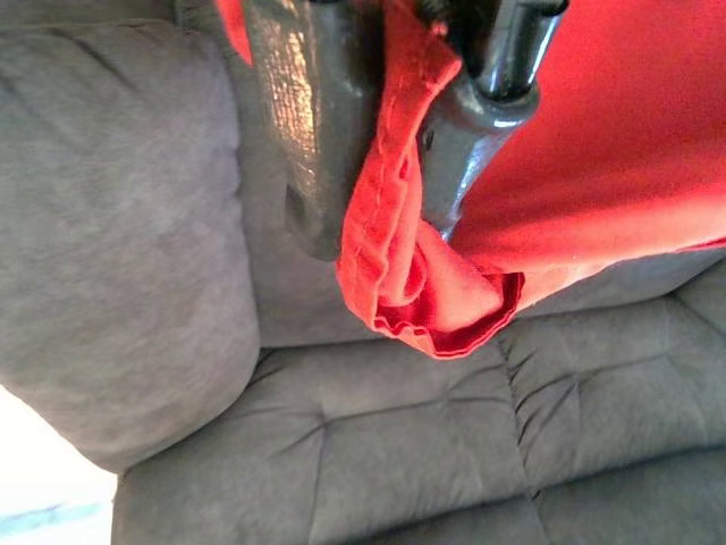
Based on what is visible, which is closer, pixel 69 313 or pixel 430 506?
pixel 69 313

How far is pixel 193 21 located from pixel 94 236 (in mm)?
201

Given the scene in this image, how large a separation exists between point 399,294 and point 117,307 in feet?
1.316

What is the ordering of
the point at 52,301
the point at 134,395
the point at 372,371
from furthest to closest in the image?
the point at 372,371, the point at 134,395, the point at 52,301

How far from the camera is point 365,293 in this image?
6.9 cm

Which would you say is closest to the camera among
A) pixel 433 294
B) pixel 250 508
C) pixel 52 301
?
pixel 433 294

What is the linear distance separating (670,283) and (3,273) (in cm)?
108.5

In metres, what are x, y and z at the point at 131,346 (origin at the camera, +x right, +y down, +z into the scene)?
(-0.239, 0.078, 0.453)

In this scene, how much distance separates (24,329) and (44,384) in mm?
110

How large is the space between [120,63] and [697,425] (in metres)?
1.180

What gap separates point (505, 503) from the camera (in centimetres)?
84.1

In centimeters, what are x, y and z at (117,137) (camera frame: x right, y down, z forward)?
(-16.7, -8.8, 29.8)

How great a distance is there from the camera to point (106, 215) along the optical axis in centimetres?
32.0

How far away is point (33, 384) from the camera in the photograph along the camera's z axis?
451 millimetres

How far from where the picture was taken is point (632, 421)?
916mm

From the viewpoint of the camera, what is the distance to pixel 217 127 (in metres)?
0.372

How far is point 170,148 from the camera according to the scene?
12.93 inches

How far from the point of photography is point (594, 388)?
919 millimetres

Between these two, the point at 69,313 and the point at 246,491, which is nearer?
the point at 69,313

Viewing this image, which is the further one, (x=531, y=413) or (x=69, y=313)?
(x=531, y=413)

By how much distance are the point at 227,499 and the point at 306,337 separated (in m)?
0.276

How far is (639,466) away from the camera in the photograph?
906 millimetres

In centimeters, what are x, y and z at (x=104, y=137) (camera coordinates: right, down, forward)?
(-17.2, -8.7, 29.4)
